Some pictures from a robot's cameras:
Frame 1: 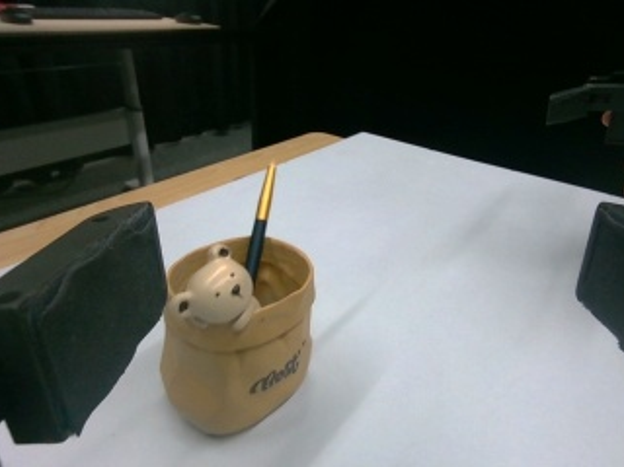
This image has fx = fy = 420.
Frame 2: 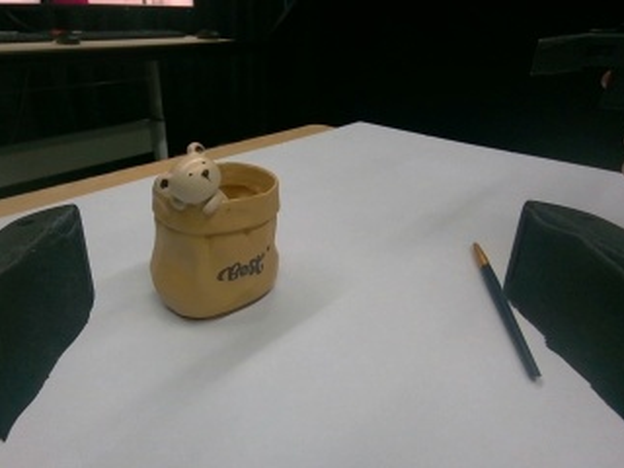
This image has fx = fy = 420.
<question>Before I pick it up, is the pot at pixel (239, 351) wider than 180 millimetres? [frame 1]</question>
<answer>No</answer>
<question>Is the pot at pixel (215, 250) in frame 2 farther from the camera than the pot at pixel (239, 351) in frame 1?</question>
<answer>Yes</answer>
